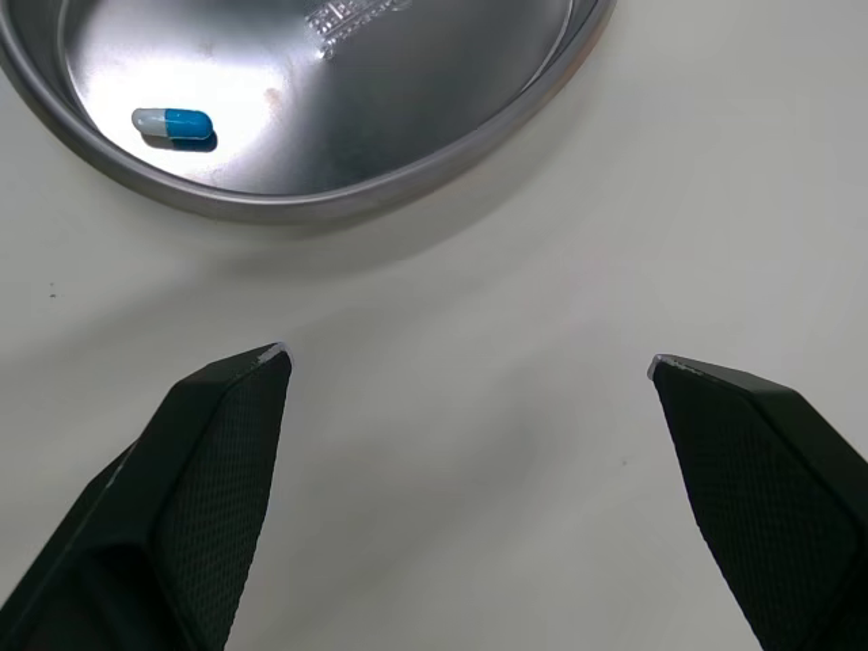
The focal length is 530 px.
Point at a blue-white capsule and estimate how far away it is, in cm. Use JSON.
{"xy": [160, 122], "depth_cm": 14.0}
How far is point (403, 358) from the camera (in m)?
0.14
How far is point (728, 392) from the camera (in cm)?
7.8
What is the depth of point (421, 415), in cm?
13.6
